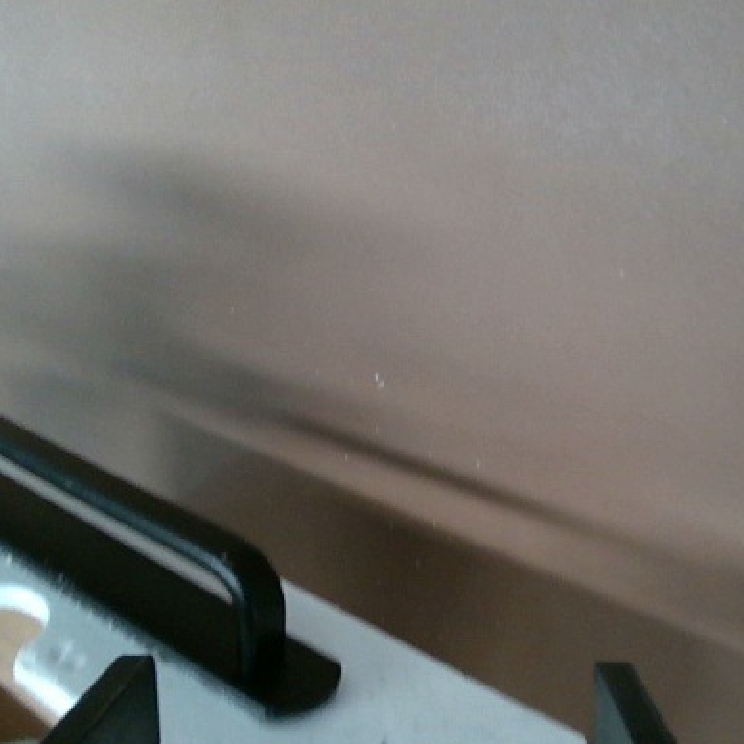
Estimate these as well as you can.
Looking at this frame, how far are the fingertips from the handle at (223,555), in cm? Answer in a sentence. The handle at (223,555) sits 5.8 cm from the gripper's fingertips.
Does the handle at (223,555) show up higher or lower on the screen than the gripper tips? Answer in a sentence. In the image, the handle at (223,555) appears higher than the gripper tips.
